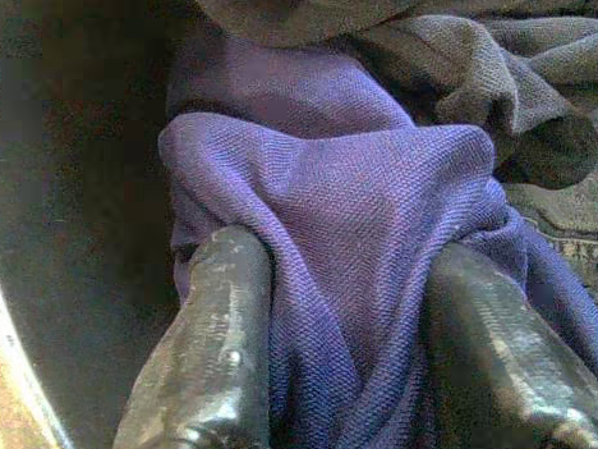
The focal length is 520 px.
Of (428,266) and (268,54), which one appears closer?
(428,266)

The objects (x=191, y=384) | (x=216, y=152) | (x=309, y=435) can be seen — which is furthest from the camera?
(x=216, y=152)

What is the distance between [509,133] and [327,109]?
0.174ft

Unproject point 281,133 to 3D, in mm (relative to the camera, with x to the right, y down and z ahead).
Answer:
(-4, -21, 120)

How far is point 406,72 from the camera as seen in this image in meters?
0.133

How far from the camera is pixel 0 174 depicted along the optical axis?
0.096 metres

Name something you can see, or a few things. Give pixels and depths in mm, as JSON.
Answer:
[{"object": "purple garment", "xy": [352, 175], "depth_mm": 96}]

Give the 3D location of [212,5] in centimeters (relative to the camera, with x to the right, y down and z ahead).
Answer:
(-1.7, -4.4, 10.2)

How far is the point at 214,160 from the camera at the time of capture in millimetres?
108

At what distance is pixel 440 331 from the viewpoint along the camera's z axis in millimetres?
77

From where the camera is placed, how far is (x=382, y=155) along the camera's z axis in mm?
97

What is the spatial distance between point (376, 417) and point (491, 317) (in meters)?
0.025

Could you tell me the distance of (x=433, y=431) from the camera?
8.3 cm

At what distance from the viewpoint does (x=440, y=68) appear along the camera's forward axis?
0.131 metres

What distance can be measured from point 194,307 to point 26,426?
0.031 m

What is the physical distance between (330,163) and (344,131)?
1.7 cm

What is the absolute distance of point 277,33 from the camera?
0.121 m

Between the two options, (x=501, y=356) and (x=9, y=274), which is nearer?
(x=501, y=356)
